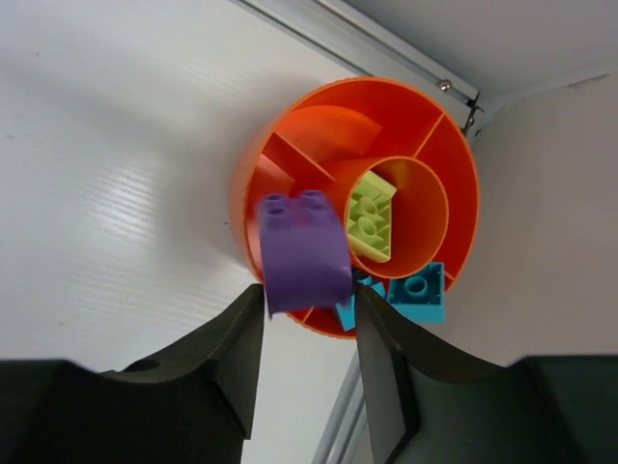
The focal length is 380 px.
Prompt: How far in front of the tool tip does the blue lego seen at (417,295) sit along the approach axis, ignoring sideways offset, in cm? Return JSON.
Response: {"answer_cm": 3.3}

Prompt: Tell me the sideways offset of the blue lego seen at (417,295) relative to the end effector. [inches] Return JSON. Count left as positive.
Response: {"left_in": -2.4}

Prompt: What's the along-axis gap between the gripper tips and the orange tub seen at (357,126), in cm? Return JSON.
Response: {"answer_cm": 16.0}

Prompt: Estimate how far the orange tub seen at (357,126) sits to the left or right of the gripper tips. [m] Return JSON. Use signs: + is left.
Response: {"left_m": -0.035}

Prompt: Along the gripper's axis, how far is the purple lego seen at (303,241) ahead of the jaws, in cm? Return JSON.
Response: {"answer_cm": 0.7}

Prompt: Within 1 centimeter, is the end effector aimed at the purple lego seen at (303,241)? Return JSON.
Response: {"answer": false}

